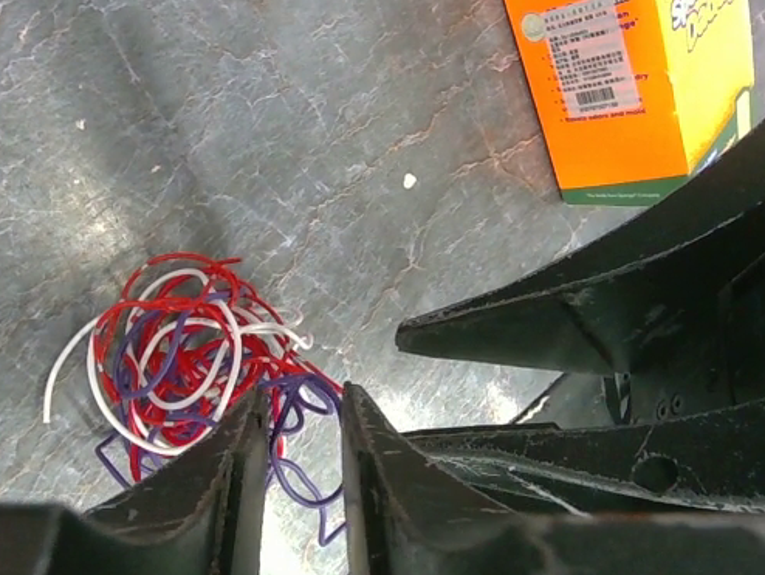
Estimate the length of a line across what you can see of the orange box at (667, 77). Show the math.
Real size ≈ 10.2 cm
Edge pixels: (527, 77), (753, 77)
Size in the image = 753 − 527 = 226 px
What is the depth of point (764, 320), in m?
0.14
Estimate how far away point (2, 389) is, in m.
0.18
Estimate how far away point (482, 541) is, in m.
0.04
